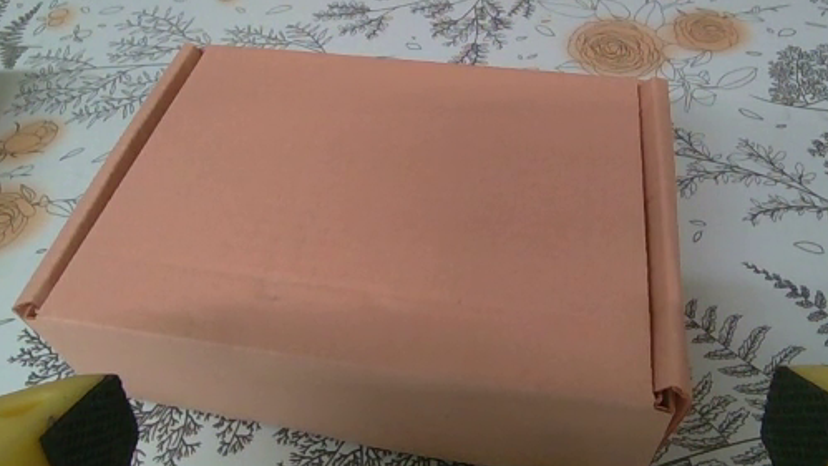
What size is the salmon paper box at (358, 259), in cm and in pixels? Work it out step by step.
Physical size ≈ 15.2 cm
Edges: (59, 234), (679, 287)
Size in the image = √((679 − 59)² + (287 − 234)²) = 622 px
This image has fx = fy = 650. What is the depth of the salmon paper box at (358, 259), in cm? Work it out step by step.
Distance from the camera = focal length × physical size / size in the image = 650 × 15.2 / 622 = 15.9 cm
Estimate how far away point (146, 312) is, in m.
0.148
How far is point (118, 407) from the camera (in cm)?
9.0
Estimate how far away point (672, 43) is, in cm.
27.1
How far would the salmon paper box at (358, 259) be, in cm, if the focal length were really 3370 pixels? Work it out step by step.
Distance from the camera = focal length × physical size / size in the image = 3370 × 15.2 / 622 = 82.4 cm
